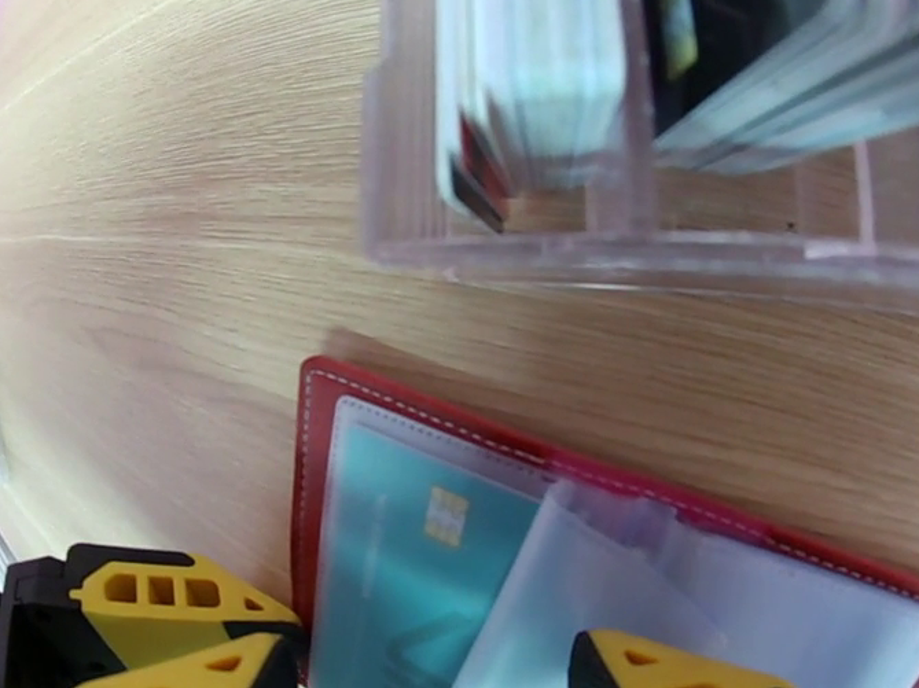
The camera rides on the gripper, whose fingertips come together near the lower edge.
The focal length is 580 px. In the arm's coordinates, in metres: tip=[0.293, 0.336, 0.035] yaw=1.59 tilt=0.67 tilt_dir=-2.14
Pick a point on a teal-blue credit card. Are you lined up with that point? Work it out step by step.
Teal-blue credit card: at (423, 536)
Where the gripper would land if lowered straight down: (488, 617)
Gap right in the image: about -0.017 m
Gap up in the image: about 0.013 m
Image right, in the arm's axes = (cos(yaw), sin(yaw)) = (cos(1.59), sin(1.59)) = (-0.019, 1.000)
Image up, in the arm's axes = (-sin(yaw), cos(yaw)) = (-1.000, -0.019)
Move = gap right * image right + gap up * image up = -0.017 * (-0.019, 1.000) + 0.013 * (-1.000, -0.019) = (-0.013, -0.017) m
Target = tip + move = (0.293, 0.336) + (-0.013, -0.017) = (0.280, 0.319) m
Distance to move = sqrt((-0.013)^2 + (-0.017)^2) = 0.021 m
Lined up (within 0.02 m)? 0.021 >= 0.02, so no
